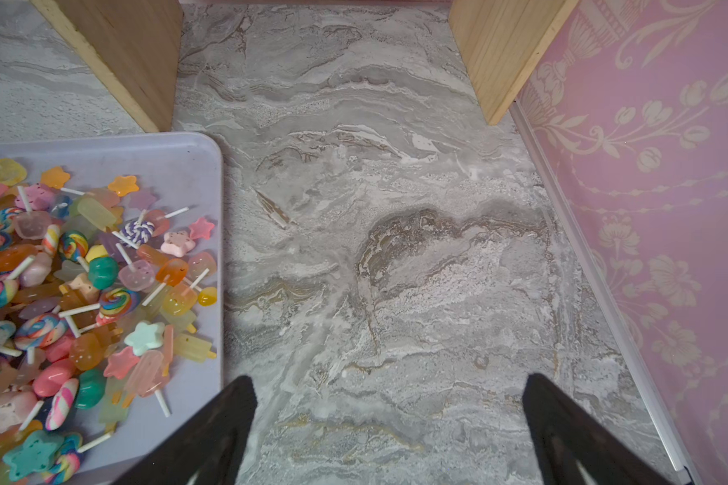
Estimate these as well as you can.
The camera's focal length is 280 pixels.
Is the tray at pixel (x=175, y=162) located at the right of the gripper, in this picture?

Nope

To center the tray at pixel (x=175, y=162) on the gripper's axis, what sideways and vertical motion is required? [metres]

It's 0.215 m to the left and 0.022 m up.

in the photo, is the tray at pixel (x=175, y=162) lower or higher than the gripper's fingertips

The tray at pixel (x=175, y=162) is higher in the photo.

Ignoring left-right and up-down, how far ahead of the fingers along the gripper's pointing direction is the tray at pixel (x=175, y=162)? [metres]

About 0.216 m, forward only.

